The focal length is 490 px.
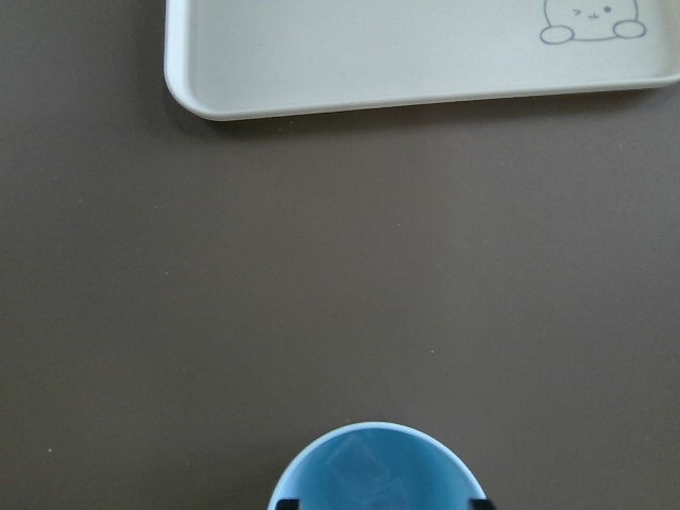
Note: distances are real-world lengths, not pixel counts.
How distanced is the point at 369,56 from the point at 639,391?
0.755 feet

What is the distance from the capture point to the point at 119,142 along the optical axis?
0.289m

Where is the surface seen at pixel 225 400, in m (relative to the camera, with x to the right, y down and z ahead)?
(-0.060, 0.076, 0.254)

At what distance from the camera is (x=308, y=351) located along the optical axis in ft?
0.841

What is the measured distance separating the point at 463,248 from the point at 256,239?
113 millimetres

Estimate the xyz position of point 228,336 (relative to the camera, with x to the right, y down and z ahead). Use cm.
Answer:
(-6.0, 4.4, 26.1)

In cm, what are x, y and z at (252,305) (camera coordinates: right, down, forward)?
(-4.8, 2.8, 26.3)

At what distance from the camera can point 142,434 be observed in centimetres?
25.3

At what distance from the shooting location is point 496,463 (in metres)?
0.239

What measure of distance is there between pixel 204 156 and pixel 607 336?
0.237m

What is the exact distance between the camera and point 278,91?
0.942 feet

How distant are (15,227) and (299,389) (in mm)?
189

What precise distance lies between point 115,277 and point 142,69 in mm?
128

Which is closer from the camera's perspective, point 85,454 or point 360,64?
point 85,454

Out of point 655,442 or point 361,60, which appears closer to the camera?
point 655,442

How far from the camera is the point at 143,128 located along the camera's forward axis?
0.290m

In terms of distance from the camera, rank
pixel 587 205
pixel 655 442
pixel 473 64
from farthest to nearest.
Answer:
pixel 473 64 → pixel 587 205 → pixel 655 442

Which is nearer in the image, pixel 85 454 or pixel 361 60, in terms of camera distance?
pixel 85 454

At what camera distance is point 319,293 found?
0.861 feet

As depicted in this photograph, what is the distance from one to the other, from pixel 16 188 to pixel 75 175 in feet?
0.119

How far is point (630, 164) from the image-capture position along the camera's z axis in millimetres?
266

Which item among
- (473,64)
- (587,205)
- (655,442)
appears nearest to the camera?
(655,442)

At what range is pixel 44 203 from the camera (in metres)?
0.284
